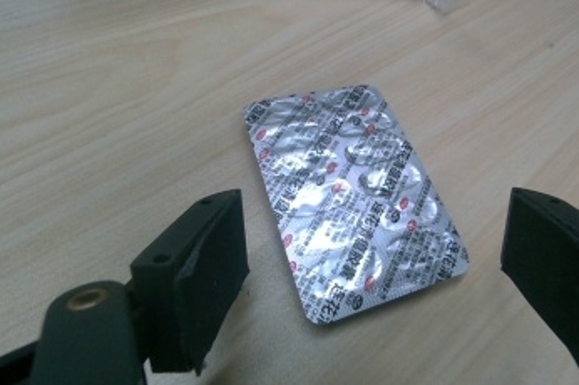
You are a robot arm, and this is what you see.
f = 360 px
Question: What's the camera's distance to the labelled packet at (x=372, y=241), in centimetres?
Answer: Around 11.4 centimetres.

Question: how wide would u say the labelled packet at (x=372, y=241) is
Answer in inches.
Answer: Around 2.2 inches, I'd say.

